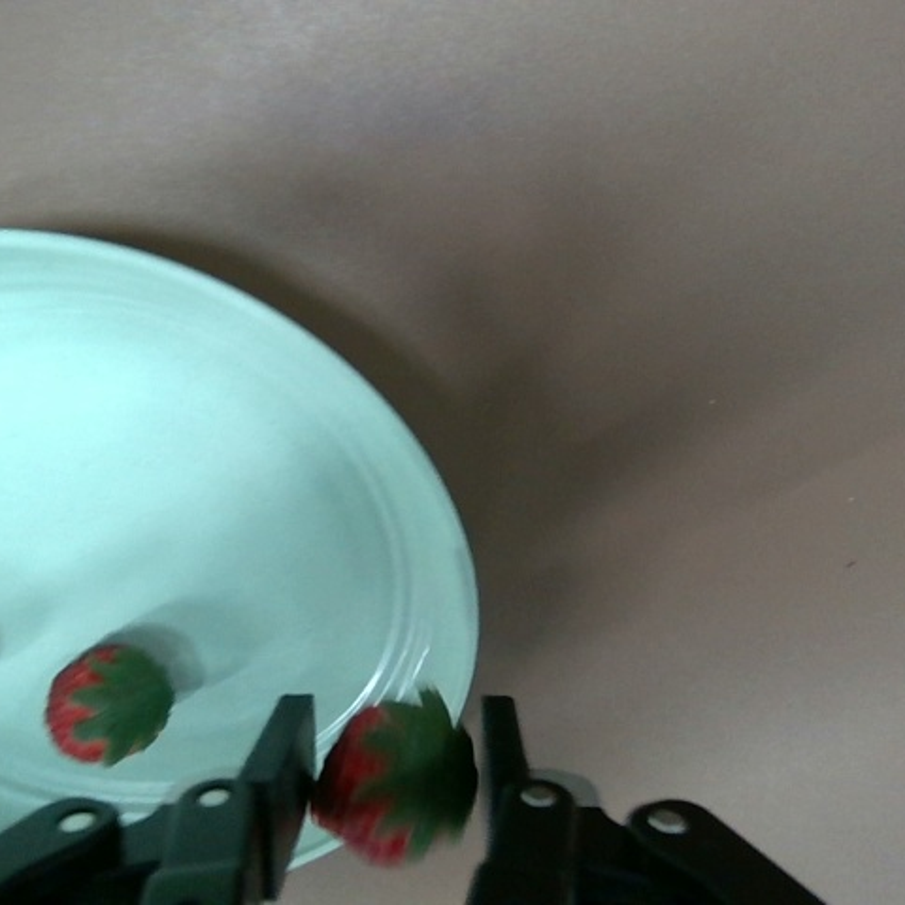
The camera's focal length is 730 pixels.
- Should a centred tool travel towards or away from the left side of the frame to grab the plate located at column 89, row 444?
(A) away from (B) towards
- B
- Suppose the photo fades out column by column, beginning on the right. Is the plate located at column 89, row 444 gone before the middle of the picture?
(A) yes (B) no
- B
